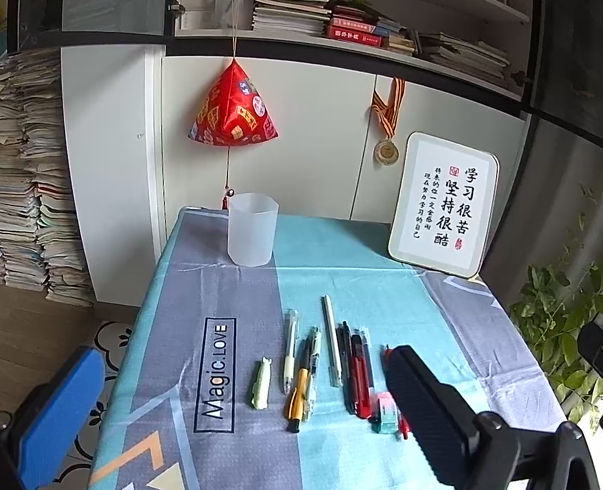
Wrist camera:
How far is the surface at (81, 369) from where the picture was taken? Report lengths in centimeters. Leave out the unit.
8.0
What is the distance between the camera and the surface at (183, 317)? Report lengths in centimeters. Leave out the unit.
40.0
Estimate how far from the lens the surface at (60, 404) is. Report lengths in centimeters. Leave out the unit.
6.6
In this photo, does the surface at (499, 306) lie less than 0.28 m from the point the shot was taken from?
No
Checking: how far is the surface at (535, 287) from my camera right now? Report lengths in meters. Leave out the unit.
0.637
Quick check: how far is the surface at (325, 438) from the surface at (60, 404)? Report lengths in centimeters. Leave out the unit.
28.8
